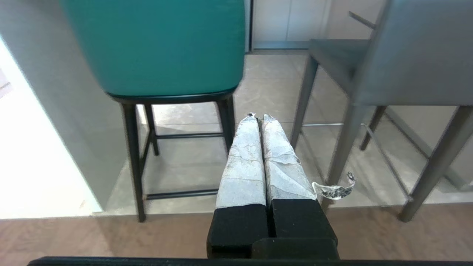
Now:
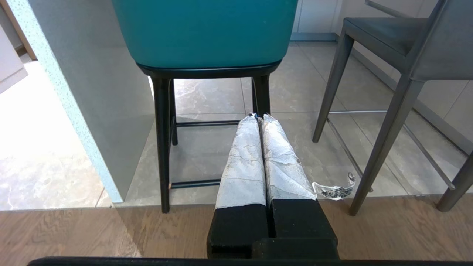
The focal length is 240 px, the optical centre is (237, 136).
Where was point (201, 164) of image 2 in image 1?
[180, 175]
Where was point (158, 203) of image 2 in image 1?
[135, 212]
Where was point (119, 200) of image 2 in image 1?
[99, 209]
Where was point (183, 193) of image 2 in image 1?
[159, 203]
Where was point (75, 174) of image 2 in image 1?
[60, 184]
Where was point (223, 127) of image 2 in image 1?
[204, 138]
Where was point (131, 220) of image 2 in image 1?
[109, 228]
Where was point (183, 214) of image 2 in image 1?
[158, 224]
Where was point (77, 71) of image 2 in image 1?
[53, 94]
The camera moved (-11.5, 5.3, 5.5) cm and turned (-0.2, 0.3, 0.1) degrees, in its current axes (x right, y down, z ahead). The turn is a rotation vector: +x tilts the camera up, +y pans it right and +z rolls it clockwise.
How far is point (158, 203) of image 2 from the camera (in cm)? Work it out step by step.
Match in image 1: (135, 212)
Lens distortion: small
Corrected for the turn = (135, 212) rotated by (0.2, -0.3, -0.1) degrees = (134, 211)
Shift in x = 134 - 158 = -24 px
Pixels from centre = 134 - 237 = -103 px
Depth = (focal length * move right - pixels from centre * move ahead) / shift = (240 * (-11.5) - (-103) * 5.5) / (-24) = (-2760 - (-566.5)) / (-24) = -2193.5 / (-24) = 91.4 cm
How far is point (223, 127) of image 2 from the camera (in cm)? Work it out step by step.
Match in image 1: (204, 138)
Lens distortion: small
Corrected for the turn = (204, 138) rotated by (0.2, -0.3, -0.1) degrees = (203, 137)
Shift in x = 203 - 223 = -20 px
Pixels from centre = 203 - 237 = -34 px
Depth = (focal length * move right - pixels from centre * move ahead) / shift = (240 * (-11.5) - (-34) * 5.5) / (-20) = (-2760 - (-187)) / (-20) = -2573 / (-20) = 128.7 cm
